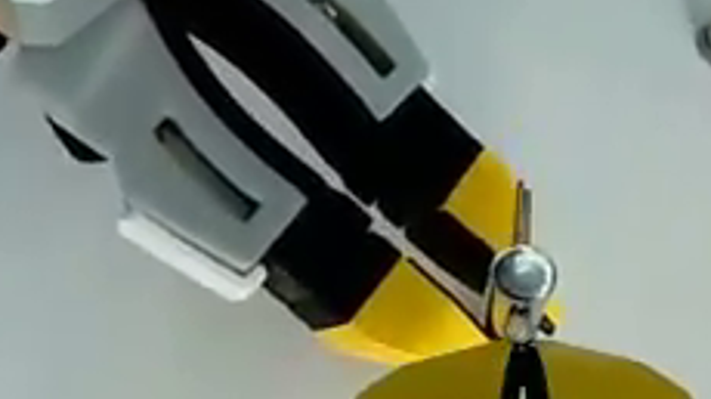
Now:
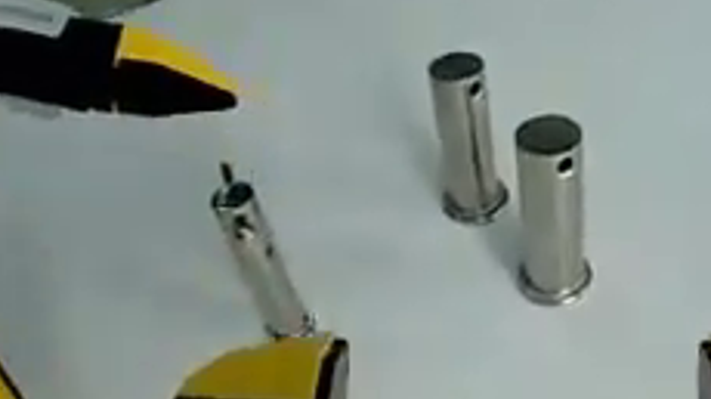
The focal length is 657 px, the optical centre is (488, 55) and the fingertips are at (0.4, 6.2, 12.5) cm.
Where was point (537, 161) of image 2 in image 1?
out of view
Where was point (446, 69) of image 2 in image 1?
out of view
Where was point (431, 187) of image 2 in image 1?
[689, 16]
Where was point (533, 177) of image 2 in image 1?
out of view
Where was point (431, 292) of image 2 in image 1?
[672, 113]
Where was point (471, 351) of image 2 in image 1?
[694, 179]
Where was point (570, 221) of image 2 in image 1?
out of view
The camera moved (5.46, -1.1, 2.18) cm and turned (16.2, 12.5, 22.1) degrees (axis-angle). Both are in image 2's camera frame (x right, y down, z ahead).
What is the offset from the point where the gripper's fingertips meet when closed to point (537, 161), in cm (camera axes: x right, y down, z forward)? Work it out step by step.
Match in image 1: out of view, so can't triangulate
Depth ≈ 18.4 cm
Right of the camera = (x − centre x) × depth / focal length = (537 − 488) × 18.4 / 657 = 1.4 cm
Down from the camera = (y − centre y) × depth / focal length = (161 − 55) × 18.4 / 657 = 3.0 cm
From the fingertips = (right, down, depth) − fingertips = (1.4, 3.0, 18.4) − (0.4, 6.2, 12.5) = (1.0, -3.2, 5.9) cm
If I closed now, would that point be between the fingertips? no
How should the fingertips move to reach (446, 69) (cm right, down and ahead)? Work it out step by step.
Match in image 1: out of view, so can't triangulate
Depth ≈ 22.5 cm
Right of the camera = (x − centre x) × depth / focal length = (446 − 488) × 22.5 / 657 = -1.4 cm
Down from the camera = (y − centre y) × depth / focal length = (69 − 55) × 22.5 / 657 = 0.5 cm
From the fingertips = (right, down, depth) − fingertips = (-1.4, 0.5, 22.5) − (0.4, 6.2, 12.5) = (-1.8, -5.7, 10.0) cm
If I closed now, would that point be between the fingertips? no
